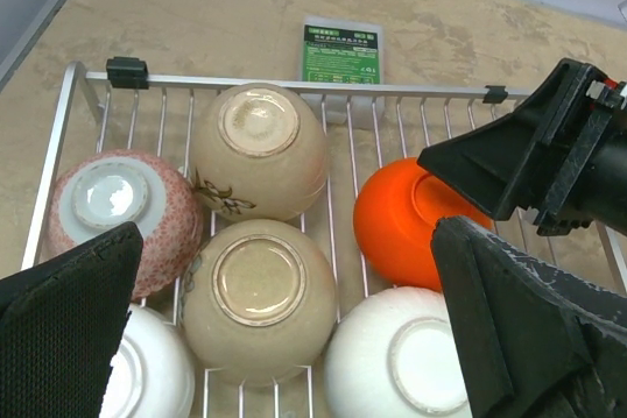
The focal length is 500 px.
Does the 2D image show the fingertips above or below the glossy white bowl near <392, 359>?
above

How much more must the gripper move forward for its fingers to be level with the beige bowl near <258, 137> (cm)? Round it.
16

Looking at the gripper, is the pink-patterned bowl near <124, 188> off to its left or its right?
left

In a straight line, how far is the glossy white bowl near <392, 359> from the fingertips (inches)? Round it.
7

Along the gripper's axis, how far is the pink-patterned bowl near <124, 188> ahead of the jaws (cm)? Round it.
12

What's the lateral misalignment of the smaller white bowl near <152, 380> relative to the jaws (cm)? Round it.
left by 9

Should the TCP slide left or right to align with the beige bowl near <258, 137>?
left

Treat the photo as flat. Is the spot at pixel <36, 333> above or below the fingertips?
below

